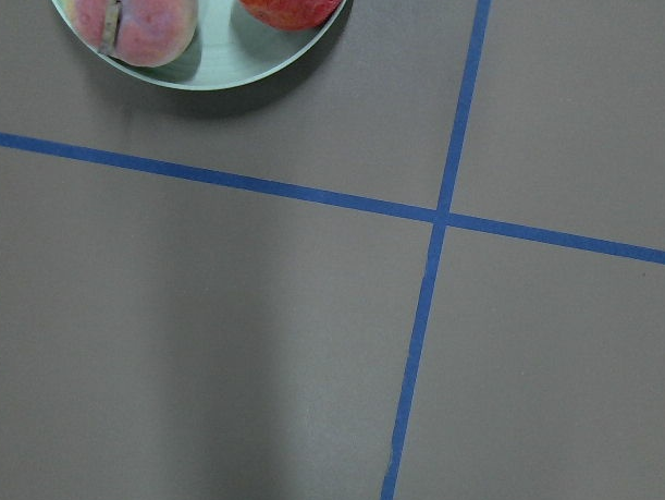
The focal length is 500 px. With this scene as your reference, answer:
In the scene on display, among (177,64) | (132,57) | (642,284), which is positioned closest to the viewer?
(132,57)

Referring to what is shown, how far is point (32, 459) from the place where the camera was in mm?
393

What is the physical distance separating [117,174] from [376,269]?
0.686 ft

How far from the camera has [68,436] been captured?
39.2 cm

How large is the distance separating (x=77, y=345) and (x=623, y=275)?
16.76 inches

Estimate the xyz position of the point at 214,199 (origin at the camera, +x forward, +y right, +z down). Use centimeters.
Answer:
(38.1, -8.9, -3.8)

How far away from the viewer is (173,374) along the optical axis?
39.0 cm

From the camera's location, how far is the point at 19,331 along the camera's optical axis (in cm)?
38.5

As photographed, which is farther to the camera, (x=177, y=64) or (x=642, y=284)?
(x=642, y=284)

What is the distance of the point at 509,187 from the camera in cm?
38.3

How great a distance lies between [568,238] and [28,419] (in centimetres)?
44.2

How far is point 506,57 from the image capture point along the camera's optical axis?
0.376m

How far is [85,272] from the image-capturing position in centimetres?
38.3

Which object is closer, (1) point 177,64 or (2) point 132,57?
(2) point 132,57

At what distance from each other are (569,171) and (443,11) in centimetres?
15.4

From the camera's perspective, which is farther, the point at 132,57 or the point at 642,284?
the point at 642,284

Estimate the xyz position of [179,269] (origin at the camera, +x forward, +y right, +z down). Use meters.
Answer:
(0.384, -0.117, 0.015)

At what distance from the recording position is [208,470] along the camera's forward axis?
396mm

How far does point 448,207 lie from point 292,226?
0.120m

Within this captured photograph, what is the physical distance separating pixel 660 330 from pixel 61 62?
0.502 metres

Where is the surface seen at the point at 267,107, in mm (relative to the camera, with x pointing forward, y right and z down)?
(377, -49, -107)

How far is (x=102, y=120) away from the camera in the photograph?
0.376m

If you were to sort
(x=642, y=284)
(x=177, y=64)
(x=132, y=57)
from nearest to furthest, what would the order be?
(x=132, y=57), (x=177, y=64), (x=642, y=284)
